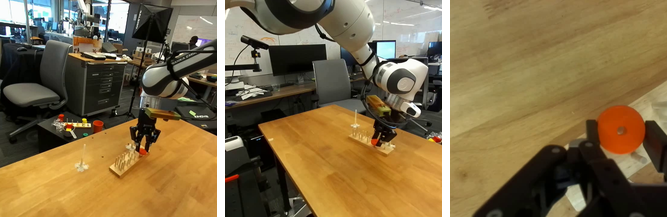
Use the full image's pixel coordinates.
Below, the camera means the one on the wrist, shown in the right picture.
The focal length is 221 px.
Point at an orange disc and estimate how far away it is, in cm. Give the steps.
Position in the image: (609, 141)
Edges: (620, 105), (622, 154)
Size in the image = sqrt((622 - 620)^2 + (154 - 105)^2) = 49 px
Actual size: about 3.6 cm
Distance from the camera = focal length * actual size / size in the image = 221 * 3.6 / 49 = 16.2 cm
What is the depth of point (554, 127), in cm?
19.6
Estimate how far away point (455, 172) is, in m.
0.18
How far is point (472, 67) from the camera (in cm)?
18.6
